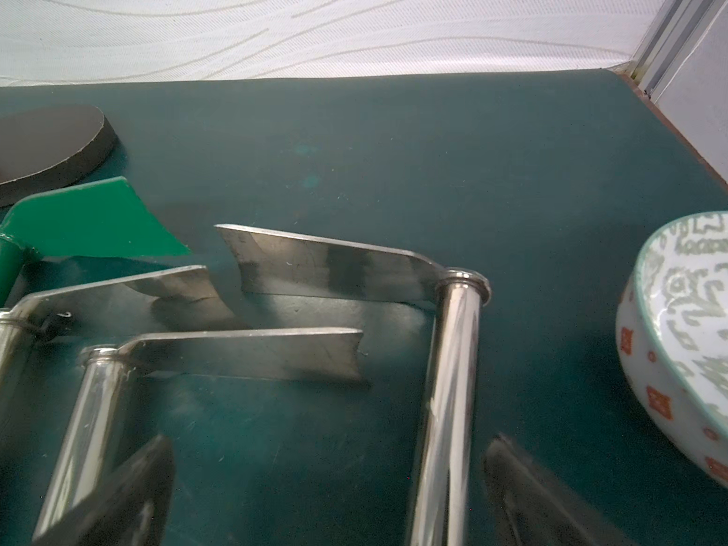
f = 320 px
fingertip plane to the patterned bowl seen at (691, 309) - 2.6 inches
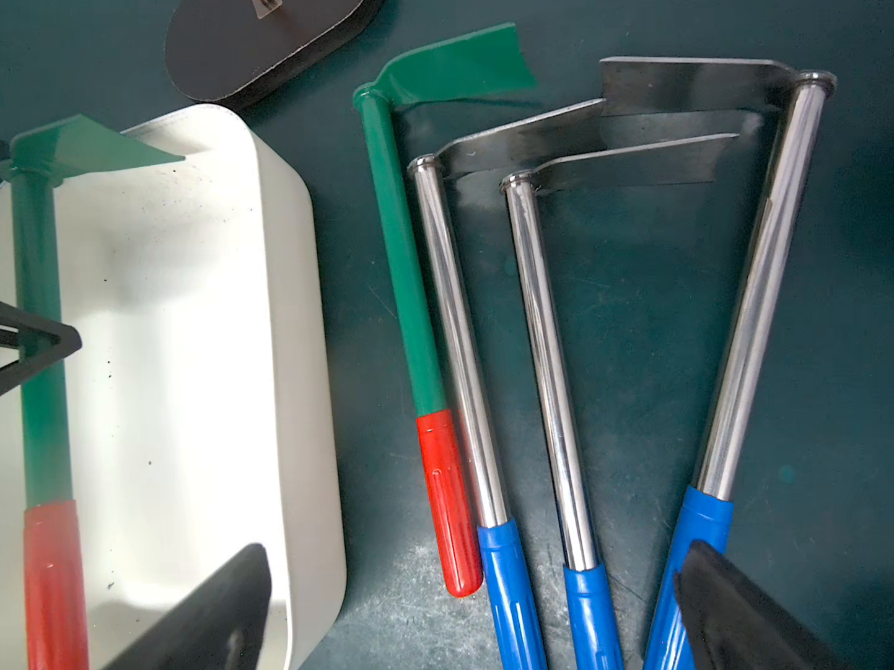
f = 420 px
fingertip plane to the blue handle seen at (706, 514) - 4.2 inches
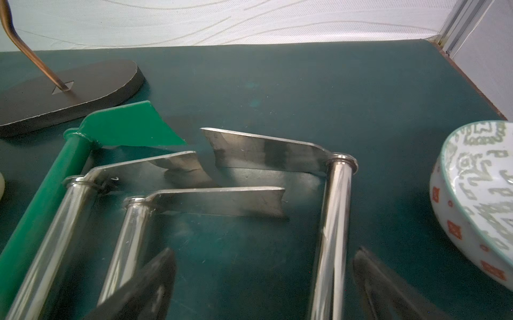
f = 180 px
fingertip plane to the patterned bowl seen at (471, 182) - 2.5 inches
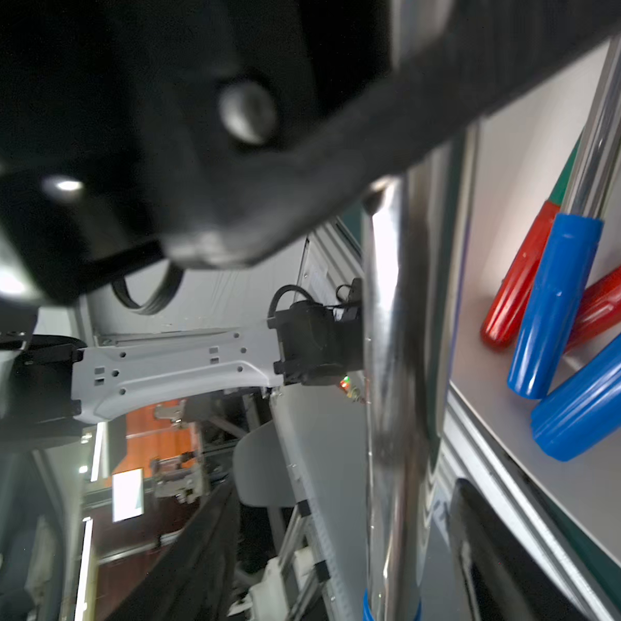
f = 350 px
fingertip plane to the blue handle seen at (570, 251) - 5.1 inches
